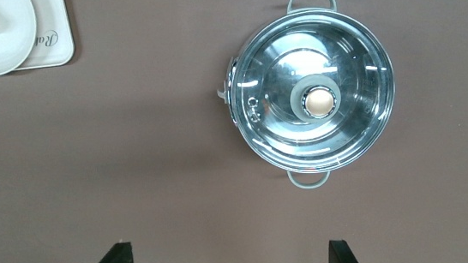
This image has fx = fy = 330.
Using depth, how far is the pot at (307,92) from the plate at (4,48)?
21.6 inches

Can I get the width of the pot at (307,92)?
9.6 inches

